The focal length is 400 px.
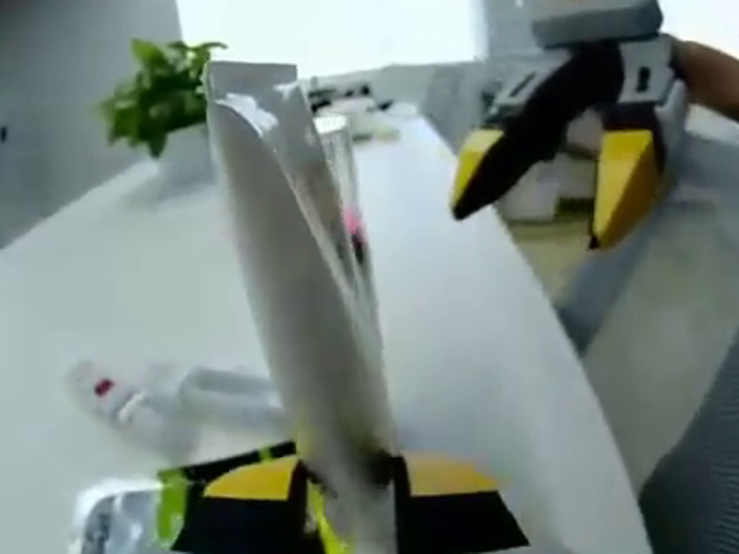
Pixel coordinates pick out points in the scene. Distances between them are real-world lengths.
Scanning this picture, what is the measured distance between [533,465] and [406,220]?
1.087 feet

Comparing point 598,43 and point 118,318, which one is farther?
point 118,318

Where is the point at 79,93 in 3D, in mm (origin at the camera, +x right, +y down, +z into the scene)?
(-1793, -1193, 1792)

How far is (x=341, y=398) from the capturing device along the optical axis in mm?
91

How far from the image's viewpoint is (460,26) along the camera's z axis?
6.124 feet

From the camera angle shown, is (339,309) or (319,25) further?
(319,25)

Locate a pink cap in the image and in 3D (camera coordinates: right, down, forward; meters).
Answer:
[101, 387], at (-0.181, 0.075, 0.216)

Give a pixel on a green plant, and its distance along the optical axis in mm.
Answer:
(161, 93), 719 mm

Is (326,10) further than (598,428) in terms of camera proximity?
Yes

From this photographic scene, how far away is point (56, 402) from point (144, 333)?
0.108m

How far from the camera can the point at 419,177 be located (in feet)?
1.998

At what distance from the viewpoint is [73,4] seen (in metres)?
1.488

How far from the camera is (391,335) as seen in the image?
285mm

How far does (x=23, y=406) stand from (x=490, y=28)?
94.07 inches

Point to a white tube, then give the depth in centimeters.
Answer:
[300, 298], 7.7 centimeters

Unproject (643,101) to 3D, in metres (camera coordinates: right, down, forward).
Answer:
(0.115, -0.073, 0.123)

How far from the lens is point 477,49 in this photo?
1.937 metres

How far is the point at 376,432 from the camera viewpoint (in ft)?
0.338

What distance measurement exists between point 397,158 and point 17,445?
28.47 inches

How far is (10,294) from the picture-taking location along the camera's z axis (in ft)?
1.469

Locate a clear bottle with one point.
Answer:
[337,158]
